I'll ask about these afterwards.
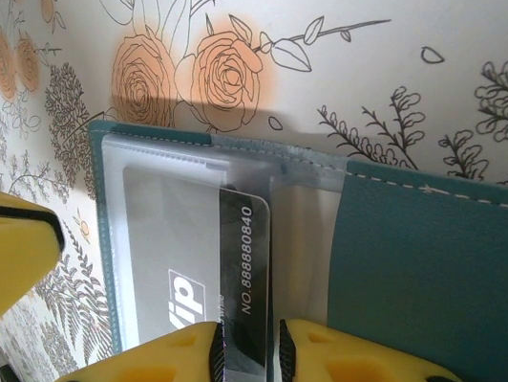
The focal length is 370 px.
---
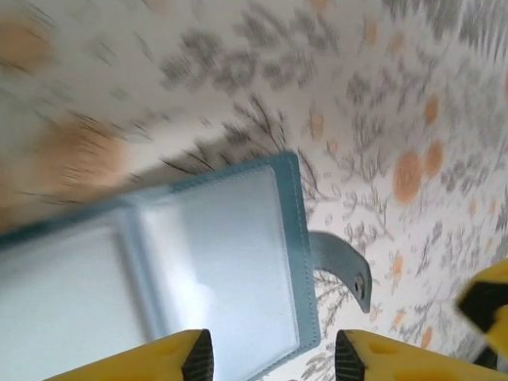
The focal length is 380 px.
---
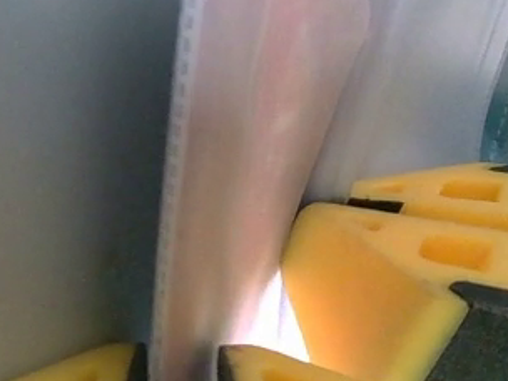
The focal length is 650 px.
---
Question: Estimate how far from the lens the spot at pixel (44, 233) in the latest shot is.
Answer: 7.3 centimetres.

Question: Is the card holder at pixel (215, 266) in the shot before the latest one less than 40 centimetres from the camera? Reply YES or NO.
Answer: YES.

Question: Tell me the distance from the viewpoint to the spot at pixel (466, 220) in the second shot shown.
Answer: 35.5 centimetres.

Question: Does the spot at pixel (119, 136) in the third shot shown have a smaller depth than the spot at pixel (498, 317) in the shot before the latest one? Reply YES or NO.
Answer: YES.

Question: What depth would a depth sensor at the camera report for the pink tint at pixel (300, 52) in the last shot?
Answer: 9.7 centimetres.

